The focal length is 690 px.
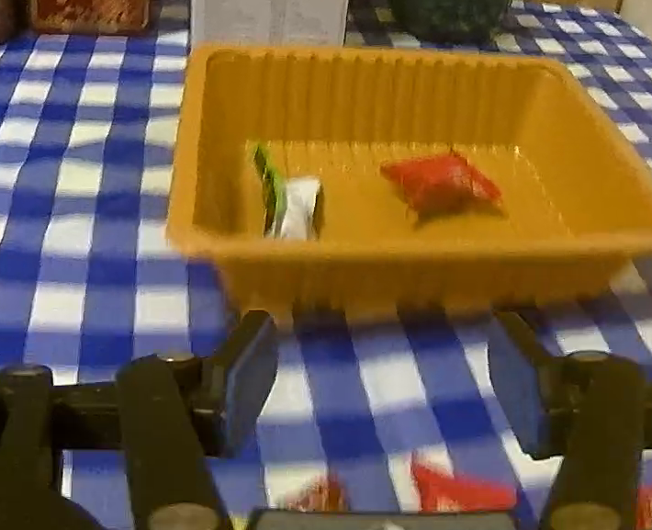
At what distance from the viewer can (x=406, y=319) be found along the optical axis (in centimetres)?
36.0

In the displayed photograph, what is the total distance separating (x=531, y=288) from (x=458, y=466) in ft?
0.378

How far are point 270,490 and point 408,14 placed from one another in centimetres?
48.3

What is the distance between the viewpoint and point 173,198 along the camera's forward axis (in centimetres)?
31.5

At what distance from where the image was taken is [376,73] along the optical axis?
1.494ft

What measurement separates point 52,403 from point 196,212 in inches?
9.15

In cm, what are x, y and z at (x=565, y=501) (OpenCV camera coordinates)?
(2.5, 2.6, 6.7)

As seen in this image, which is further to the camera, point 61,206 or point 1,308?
point 61,206

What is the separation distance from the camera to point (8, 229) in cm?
36.9

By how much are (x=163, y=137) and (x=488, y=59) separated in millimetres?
237

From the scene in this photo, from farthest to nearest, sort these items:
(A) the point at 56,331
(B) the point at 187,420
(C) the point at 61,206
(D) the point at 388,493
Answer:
(C) the point at 61,206, (A) the point at 56,331, (D) the point at 388,493, (B) the point at 187,420

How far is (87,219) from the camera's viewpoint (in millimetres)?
388

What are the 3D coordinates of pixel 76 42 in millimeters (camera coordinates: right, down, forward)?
(-222, -186, 548)

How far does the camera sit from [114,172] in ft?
1.394

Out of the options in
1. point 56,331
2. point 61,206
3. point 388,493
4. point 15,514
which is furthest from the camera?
point 61,206

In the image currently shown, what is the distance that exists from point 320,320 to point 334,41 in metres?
0.304

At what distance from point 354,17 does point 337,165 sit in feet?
0.840

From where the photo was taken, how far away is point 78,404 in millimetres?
95

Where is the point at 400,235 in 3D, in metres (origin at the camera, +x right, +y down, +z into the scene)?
(0.045, -0.018, 0.409)

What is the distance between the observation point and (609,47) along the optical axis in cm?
68.0

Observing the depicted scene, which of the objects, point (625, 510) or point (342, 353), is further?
point (342, 353)

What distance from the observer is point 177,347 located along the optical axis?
0.331m

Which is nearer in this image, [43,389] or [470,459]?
[43,389]
